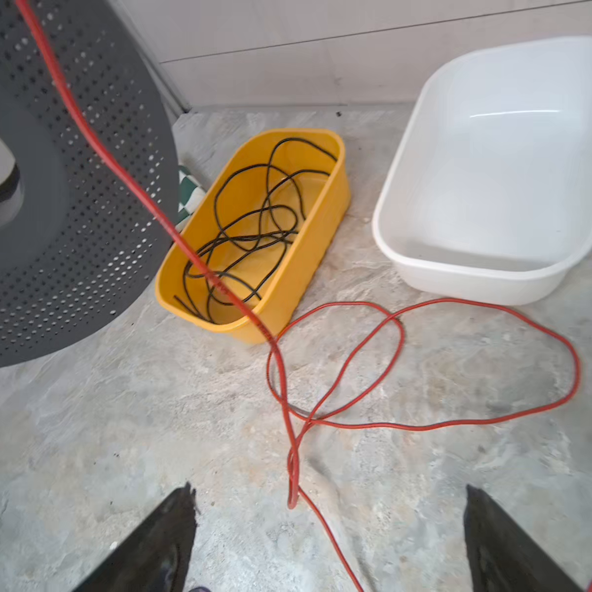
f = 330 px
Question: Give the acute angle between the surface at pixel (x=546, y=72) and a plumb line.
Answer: Around 10 degrees

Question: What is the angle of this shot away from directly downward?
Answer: Around 40 degrees

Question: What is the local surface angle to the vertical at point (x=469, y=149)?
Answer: Around 87 degrees

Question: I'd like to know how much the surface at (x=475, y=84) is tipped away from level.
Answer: Around 75 degrees

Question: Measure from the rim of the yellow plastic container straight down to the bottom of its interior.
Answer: Around 61 millimeters

